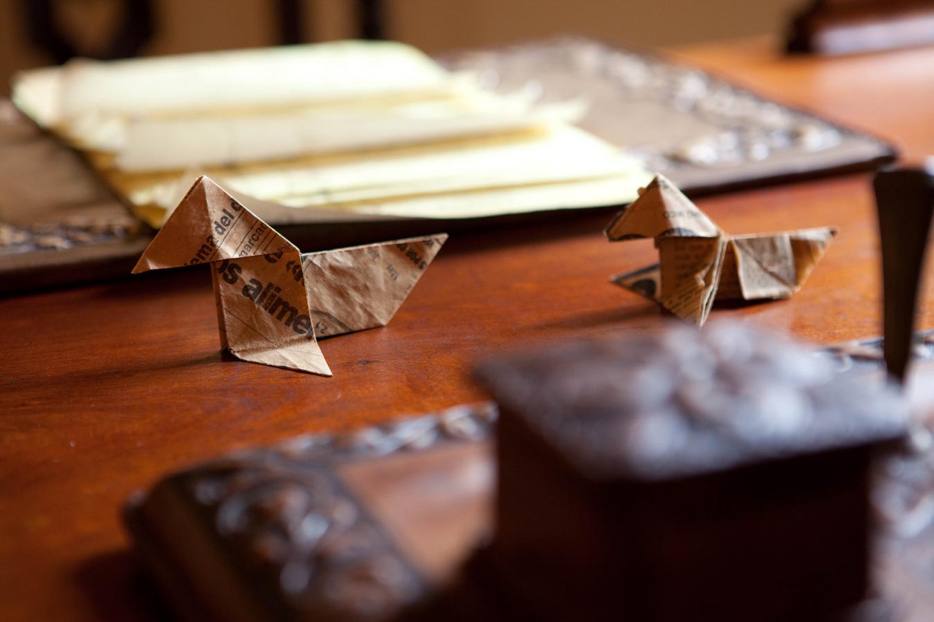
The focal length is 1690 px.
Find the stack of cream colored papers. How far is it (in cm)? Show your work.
Position in the image: (326, 134)
Edge pixels: (13, 97), (648, 176)
Size in the image = √((648 − 13)² + (176 − 97)²) = 640 px
Actual size ≈ 21.6 cm
Distance = focal length × actual size / size in the image = 1690 × 21.6 / 640 = 57.0 cm
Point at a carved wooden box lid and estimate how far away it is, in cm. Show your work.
Position in the image: (688, 403)
Edge pixels: (497, 400), (904, 408)
Size in the image = √((904 − 497)² + (408 − 400)²) = 407 px
Actual size ≈ 6.9 cm
Distance = focal length × actual size / size in the image = 1690 × 6.9 / 407 = 28.7 cm
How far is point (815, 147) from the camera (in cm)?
57.6
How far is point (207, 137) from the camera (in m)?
0.567
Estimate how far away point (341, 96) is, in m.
0.651
